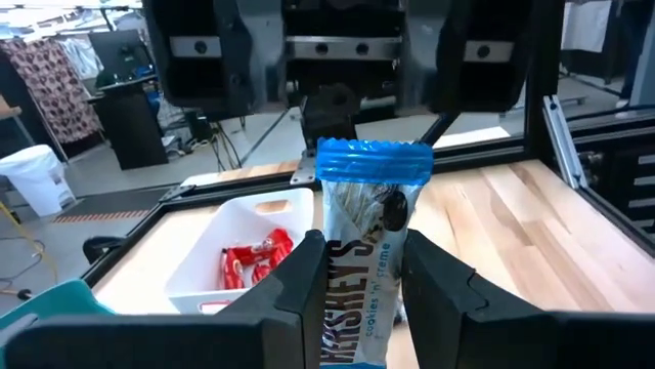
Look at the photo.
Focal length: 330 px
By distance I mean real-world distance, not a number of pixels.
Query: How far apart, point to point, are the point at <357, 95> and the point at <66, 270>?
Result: About 286.5 cm, straight-line.
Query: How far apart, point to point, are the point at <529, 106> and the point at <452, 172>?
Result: About 15.8 cm, straight-line.
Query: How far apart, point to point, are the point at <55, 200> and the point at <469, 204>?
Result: About 413.8 cm, straight-line.
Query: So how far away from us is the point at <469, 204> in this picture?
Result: Roughly 48.9 cm from the viewpoint.
